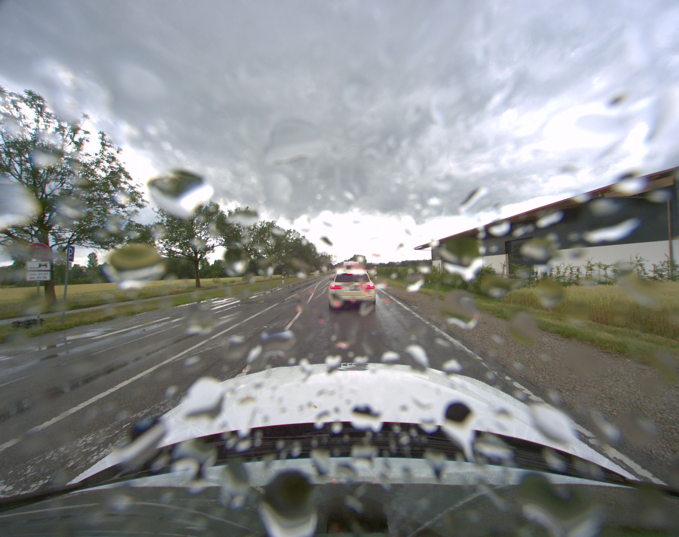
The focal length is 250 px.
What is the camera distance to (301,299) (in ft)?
42.2

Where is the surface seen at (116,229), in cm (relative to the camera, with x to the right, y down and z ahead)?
(-1437, -230, 1600)

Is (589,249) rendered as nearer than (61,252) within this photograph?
No

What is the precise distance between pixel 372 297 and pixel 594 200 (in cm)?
2924

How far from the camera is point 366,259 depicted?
53.1 m

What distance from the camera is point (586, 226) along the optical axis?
84.9 ft

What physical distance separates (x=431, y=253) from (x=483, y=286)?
61740mm

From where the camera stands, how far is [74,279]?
9.41 metres

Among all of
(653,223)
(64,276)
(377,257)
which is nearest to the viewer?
(64,276)

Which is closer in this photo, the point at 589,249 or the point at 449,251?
the point at 589,249

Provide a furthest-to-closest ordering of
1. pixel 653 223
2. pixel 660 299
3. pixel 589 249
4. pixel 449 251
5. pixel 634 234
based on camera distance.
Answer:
1. pixel 449 251
2. pixel 589 249
3. pixel 634 234
4. pixel 653 223
5. pixel 660 299

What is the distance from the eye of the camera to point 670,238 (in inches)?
747

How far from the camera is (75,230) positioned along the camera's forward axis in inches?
656

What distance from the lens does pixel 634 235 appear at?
846 inches

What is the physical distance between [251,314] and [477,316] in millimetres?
7815

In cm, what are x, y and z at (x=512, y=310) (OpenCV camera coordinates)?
(588, 149, 889)

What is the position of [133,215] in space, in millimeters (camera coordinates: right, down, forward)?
(-16466, -3979, 19833)

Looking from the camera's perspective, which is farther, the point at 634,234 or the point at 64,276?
the point at 634,234

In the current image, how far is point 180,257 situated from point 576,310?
111 ft

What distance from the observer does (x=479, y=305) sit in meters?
9.94

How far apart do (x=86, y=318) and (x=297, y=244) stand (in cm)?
5474

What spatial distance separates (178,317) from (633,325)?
14144 mm

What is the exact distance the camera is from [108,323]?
29.8 ft
